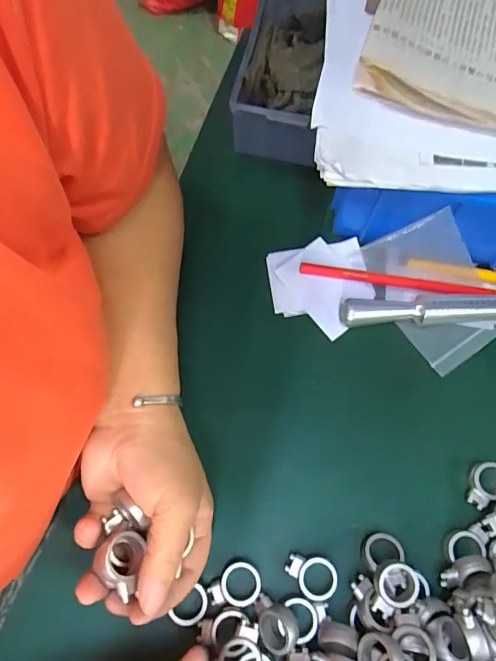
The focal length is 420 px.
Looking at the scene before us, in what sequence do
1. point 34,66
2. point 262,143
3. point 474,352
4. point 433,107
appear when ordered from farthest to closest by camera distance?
point 262,143, point 474,352, point 433,107, point 34,66

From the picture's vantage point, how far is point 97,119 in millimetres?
190

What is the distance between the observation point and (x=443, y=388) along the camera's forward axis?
1.061ft

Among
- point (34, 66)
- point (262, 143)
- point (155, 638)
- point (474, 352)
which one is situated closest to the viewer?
point (34, 66)

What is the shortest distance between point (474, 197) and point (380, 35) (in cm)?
12.3

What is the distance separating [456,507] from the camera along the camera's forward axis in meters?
0.289

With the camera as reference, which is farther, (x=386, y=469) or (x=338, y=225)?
(x=338, y=225)

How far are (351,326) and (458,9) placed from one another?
22.8cm

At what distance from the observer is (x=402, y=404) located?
1.055 ft

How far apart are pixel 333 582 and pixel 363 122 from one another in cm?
31.0

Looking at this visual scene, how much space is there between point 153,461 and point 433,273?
0.877 feet

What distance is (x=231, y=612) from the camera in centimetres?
25.3

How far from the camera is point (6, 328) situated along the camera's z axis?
0.156m

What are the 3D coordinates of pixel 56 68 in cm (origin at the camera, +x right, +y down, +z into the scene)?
(-6.7, -9.0, 15.7)

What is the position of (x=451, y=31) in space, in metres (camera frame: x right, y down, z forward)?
(0.137, -0.198, 0.301)

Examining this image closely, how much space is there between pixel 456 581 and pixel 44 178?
0.321 meters

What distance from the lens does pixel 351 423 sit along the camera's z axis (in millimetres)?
320

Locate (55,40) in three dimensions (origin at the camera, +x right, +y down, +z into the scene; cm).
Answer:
(-6.4, -9.6, 15.1)

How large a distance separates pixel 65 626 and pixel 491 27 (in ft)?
1.610

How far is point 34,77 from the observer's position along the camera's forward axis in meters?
0.151

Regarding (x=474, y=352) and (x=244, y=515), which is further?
(x=474, y=352)

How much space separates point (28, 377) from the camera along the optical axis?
0.170 m

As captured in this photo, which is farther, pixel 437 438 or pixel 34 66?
pixel 437 438
